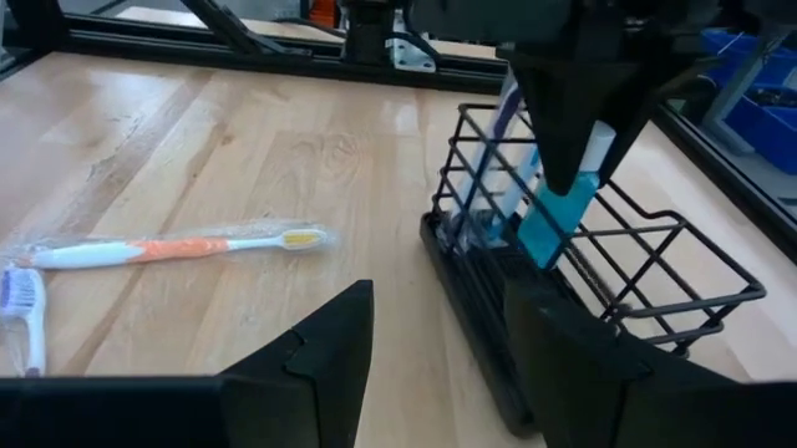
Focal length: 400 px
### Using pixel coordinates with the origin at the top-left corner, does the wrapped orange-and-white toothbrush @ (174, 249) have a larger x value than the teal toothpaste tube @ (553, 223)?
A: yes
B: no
B: no

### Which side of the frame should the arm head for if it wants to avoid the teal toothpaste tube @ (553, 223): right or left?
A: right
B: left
B: left

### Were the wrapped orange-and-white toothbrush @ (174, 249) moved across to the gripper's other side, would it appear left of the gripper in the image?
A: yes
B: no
B: no

